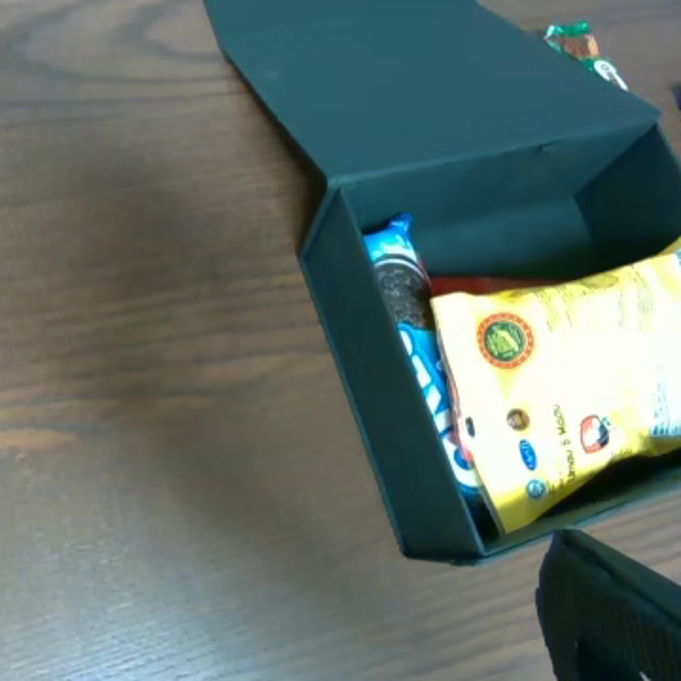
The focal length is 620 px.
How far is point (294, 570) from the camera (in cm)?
31.7
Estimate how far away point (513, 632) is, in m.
0.322
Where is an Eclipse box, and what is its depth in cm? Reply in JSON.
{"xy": [456, 125], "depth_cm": 33.2}
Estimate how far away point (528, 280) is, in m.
0.384
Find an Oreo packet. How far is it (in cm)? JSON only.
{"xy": [396, 263], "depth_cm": 32.4}
